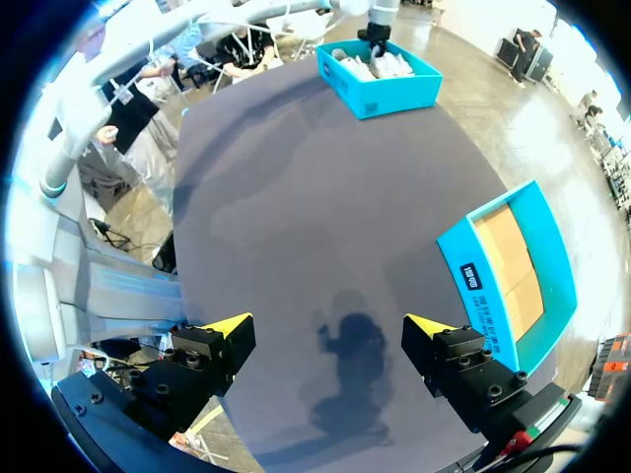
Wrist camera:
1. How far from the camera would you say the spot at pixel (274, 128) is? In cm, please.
56.2 centimeters.
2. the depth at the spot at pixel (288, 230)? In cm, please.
46.5 centimeters.
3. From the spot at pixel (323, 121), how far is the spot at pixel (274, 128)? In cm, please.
15.5 centimeters.
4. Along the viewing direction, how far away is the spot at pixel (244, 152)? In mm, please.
546 millimeters.
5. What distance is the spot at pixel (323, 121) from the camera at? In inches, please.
21.7 inches.
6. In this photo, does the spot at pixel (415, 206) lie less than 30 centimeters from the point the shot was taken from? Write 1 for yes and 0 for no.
0
